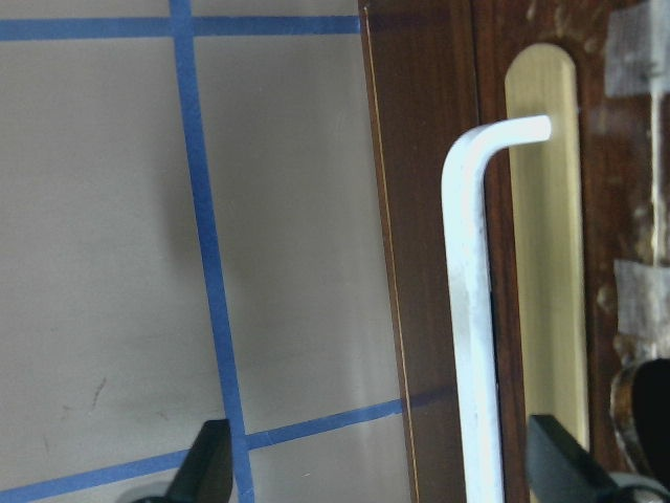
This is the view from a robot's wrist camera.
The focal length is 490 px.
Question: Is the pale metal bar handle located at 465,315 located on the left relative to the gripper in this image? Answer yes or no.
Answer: No.

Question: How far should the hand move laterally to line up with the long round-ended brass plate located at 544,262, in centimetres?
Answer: right by 5.4

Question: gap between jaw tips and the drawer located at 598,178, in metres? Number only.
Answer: 0.102

